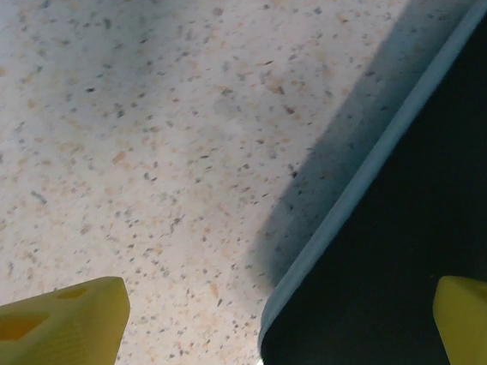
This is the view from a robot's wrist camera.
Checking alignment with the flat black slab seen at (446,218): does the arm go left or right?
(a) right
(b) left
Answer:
a
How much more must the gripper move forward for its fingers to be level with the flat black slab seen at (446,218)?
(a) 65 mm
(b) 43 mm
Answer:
b
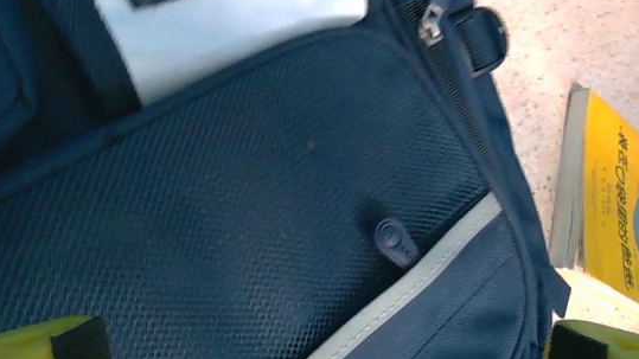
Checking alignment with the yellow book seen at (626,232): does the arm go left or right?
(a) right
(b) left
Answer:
a
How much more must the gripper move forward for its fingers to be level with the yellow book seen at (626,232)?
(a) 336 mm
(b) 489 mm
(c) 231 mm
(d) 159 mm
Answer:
c
